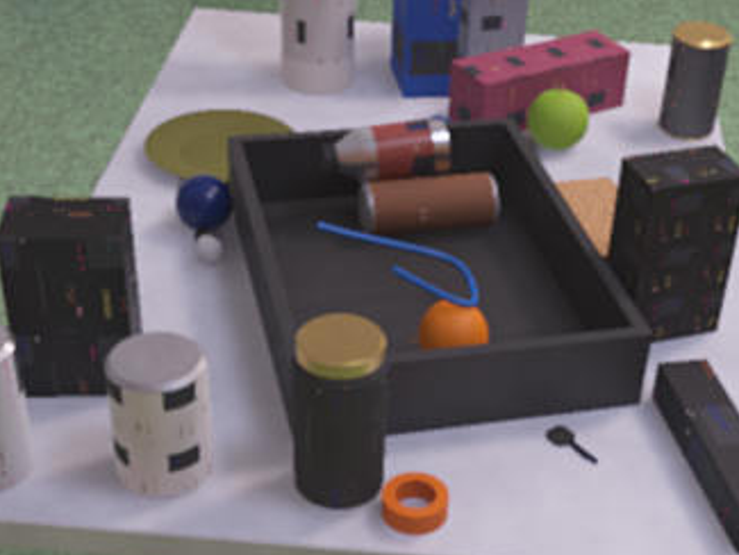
What's the spatial distance between the ball located at (203, 203) and the jar located at (339, 410) (cm)? Digits only.
Answer:
42
Which one's nearer, the jar located at (339, 410) or the ball located at (203, 203)?
Answer:
jar
does the box located at (676, 237) sit further than 59 cm away from the lens
Answer:
Yes
Say the depth of the surface at (535, 294). Measure in cm. Digits only.
Answer:
128
Tell me which of the surface at (603, 396) and the surface at (708, 64) is more distant from the lens.
Answer:
surface at (708, 64)
Which is closer: the surface at (683, 89), the surface at (164, 260)?
Answer:
surface at (164, 260)
Distance between the surface at (46, 399) and the surface at (708, 64) please
Measure in cm. Digits only.
Answer:
82
Give an estimate of the distance between the box located at (676, 237) and the surface at (267, 328). Measure in cm. Digits only.
Answer:
37
